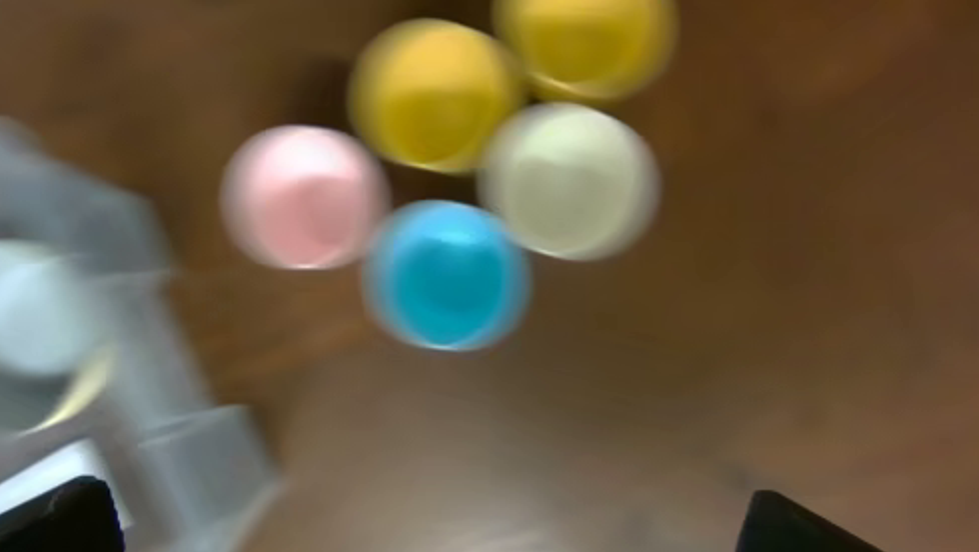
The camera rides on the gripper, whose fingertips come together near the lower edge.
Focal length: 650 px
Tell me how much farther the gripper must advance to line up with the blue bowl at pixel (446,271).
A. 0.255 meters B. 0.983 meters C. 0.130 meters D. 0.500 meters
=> A
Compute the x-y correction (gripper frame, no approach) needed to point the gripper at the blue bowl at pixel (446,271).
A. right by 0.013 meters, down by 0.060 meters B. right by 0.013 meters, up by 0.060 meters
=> A
